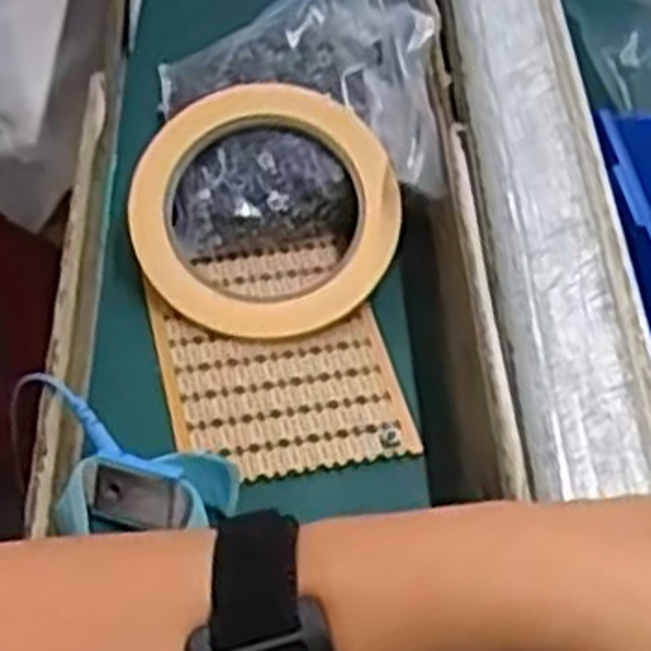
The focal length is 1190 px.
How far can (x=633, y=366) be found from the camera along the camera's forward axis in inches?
15.40

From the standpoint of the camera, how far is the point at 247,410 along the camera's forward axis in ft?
1.46

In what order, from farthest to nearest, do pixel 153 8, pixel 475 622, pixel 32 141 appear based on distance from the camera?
pixel 32 141, pixel 153 8, pixel 475 622

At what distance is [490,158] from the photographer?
0.46 meters

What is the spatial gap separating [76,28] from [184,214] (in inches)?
14.58

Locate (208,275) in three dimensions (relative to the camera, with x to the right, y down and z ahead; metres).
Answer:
(-0.048, -0.021, 0.491)

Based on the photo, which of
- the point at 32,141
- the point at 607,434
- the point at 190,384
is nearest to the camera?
the point at 607,434

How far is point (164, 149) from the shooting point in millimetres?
486

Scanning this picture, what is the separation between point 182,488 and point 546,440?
122mm

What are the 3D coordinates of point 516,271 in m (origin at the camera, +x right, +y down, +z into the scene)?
(0.066, -0.018, 0.414)

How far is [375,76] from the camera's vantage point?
0.52m

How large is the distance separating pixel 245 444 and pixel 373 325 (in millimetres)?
77

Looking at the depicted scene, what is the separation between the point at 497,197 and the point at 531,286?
4.5cm

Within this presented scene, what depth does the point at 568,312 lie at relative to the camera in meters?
0.40

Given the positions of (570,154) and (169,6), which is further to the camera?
(169,6)

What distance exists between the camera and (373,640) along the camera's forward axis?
284mm

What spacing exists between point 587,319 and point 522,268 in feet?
0.10

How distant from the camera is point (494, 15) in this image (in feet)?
1.72

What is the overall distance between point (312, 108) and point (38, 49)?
41.9cm

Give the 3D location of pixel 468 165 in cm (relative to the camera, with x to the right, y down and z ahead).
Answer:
(5.4, -6.1, 46.1)

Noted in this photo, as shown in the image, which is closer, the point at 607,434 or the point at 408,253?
the point at 607,434

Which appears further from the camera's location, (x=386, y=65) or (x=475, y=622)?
(x=386, y=65)

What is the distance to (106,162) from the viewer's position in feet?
1.72
